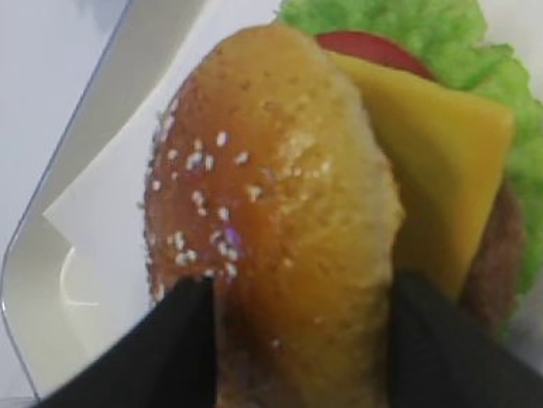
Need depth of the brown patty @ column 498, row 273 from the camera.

Around 5.7 inches.

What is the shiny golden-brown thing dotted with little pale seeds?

It is a sesame-seed burger bun.

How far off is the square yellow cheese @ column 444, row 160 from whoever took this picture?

Around 5.6 inches.

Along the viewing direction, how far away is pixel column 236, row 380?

Around 4.8 inches.

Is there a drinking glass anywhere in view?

No, there isn't one.

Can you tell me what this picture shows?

A close-up of a burger with a seeded bun, cheese, tomato, lettuce and a patty on a white surface, with dark gripper fingers at the bottom.

